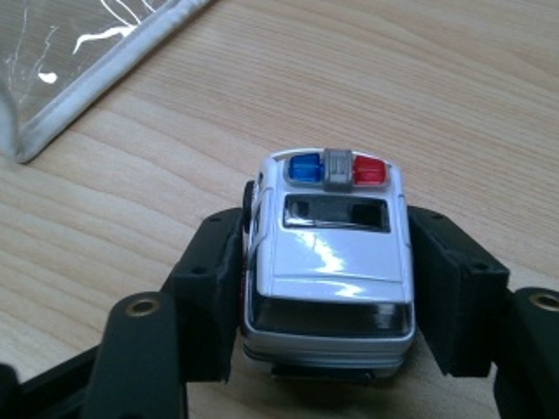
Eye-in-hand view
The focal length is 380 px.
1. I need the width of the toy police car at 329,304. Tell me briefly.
roughly 0.03 meters
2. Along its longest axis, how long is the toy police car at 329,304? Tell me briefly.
About 0.05 meters.
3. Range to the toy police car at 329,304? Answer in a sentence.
It's 0.07 meters away.
